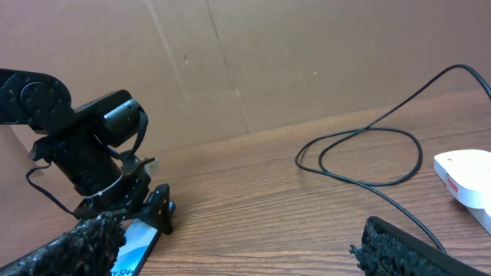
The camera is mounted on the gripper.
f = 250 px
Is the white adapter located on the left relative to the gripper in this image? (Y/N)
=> N
